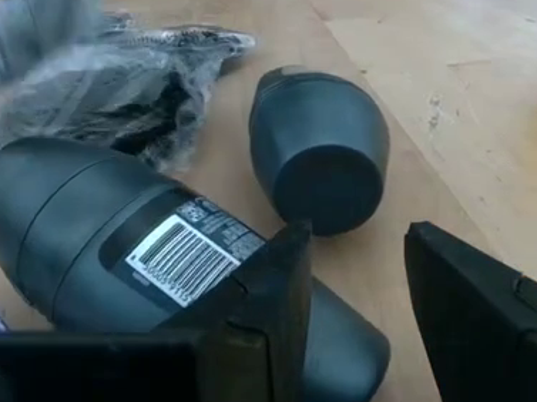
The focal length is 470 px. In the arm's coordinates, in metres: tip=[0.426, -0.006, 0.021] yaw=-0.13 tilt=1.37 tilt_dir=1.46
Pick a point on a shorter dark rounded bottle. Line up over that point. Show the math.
Shorter dark rounded bottle: at (316, 148)
Where the gripper would land: (358, 319)
Error right in the image ≈ -0.008 m
Error up in the image ≈ 0.024 m
Image right, in the arm's axes = (cos(yaw), sin(yaw)) = (cos(-0.13), sin(-0.13)) = (0.992, -0.130)
Image up, in the arm's axes = (-sin(yaw), cos(yaw)) = (0.130, 0.992)
Move = error right × image right + error up × image up = -0.008 × (0.992, -0.130) + 0.024 × (0.130, 0.992) = (-0.005, 0.025) m
Target = tip + move = (0.426, -0.006) + (-0.005, 0.025) = (0.421, 0.019) m
Length of the move = √((-0.005)² + 0.025²) = 0.025 m
Lined up before moving (within 0.02 m)? 0.025 ≥ 0.02, so no
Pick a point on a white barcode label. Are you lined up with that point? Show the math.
White barcode label: at (185, 260)
Where the gripper would land: (358, 319)
Error right in the image ≈ -0.038 m
Error up in the image ≈ -0.008 m, ignoring height (the point only appears above the landing spot because of the viewpoint)
Image right, in the arm's axes = (cos(yaw), sin(yaw)) = (cos(-0.13), sin(-0.13)) = (0.992, -0.130)
Image up, in the arm's axes = (-sin(yaw), cos(yaw)) = (0.130, 0.992)
Move = error right × image right + error up × image up = -0.038 × (0.992, -0.130) + (-0.008) × (0.130, 0.992) = (-0.039, -0.003) m
Target = tip + move = (0.426, -0.006) + (-0.039, -0.003) = (0.387, -0.009) m
Length of the move = √((-0.039)² + (-0.003)²) = 0.039 m
Lined up (within 0.02 m)? 0.039 ≥ 0.02, so no
